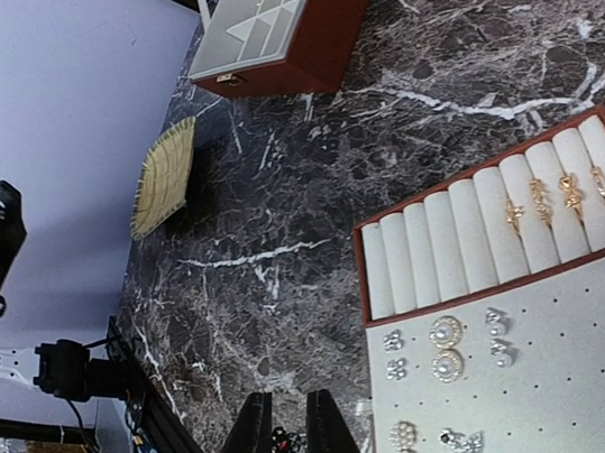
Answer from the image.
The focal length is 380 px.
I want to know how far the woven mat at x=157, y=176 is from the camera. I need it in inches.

23.6

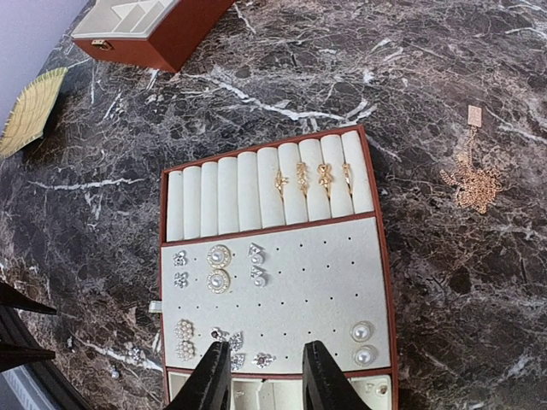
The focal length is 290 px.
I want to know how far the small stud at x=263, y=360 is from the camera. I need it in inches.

6.2

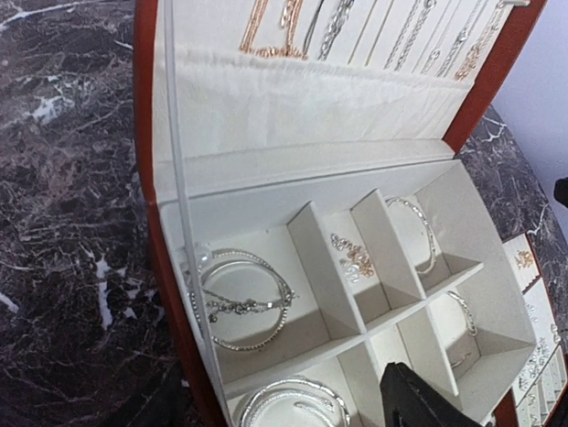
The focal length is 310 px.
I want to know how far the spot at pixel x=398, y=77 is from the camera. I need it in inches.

6.1

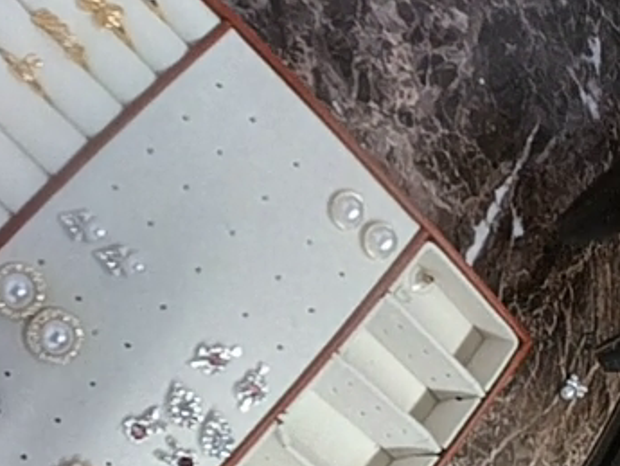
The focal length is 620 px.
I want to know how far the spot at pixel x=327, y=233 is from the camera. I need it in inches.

7.3

